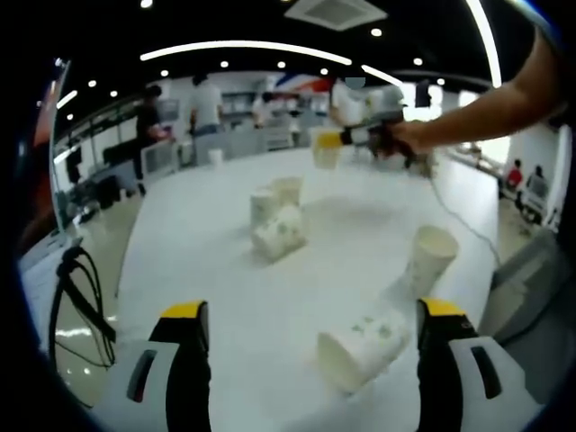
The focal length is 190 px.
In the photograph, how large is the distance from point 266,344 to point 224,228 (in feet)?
0.938

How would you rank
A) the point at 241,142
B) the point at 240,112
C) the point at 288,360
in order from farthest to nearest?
the point at 240,112
the point at 241,142
the point at 288,360

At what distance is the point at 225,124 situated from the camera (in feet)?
13.454

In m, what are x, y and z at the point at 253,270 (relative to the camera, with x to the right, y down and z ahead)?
(-0.089, 0.081, 0.300)

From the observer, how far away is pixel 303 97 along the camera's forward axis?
4577 millimetres

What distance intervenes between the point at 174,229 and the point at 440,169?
1.428 meters

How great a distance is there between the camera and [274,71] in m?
4.048

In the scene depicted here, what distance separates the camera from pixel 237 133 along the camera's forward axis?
3.342 feet

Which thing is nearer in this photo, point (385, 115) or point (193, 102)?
point (385, 115)

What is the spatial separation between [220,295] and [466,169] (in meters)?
1.922

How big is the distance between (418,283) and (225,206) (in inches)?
19.26

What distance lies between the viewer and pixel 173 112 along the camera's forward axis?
77.40 inches

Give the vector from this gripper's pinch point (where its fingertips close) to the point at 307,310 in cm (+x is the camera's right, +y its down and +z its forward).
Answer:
(0.2, 7.0, 11.3)

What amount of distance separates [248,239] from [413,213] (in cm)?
43.2

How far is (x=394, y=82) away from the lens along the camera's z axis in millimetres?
4080

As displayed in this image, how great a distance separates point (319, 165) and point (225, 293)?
0.307 meters

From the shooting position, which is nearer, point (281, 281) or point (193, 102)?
point (281, 281)

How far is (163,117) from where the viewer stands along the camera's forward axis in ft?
6.152

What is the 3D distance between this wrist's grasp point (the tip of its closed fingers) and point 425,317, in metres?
0.079

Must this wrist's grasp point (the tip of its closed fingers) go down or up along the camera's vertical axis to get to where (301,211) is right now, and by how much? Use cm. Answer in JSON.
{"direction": "up", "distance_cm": 6.7}

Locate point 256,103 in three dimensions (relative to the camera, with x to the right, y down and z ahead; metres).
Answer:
(-1.068, -2.470, 3.402)

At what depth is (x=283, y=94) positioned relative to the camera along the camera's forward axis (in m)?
4.488

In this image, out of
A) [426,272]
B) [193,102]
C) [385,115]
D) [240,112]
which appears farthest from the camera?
[240,112]

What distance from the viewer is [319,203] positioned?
517 mm

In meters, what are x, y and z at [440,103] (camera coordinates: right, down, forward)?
(3.592, -3.191, 3.502)

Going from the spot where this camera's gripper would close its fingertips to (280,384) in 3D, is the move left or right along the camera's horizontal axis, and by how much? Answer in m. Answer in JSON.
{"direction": "left", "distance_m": 0.026}

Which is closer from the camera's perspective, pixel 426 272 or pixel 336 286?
pixel 426 272
